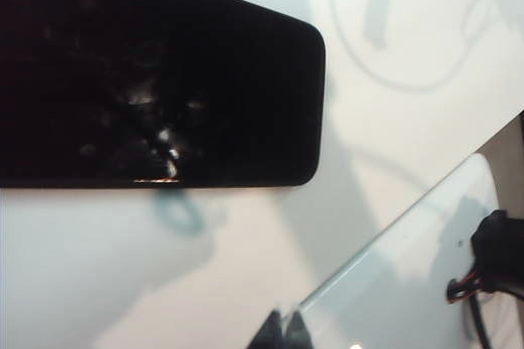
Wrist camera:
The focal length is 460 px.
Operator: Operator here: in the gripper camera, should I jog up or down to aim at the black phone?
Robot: up
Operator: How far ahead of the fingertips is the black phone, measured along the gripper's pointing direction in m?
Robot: 0.093
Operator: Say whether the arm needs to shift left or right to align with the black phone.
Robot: left
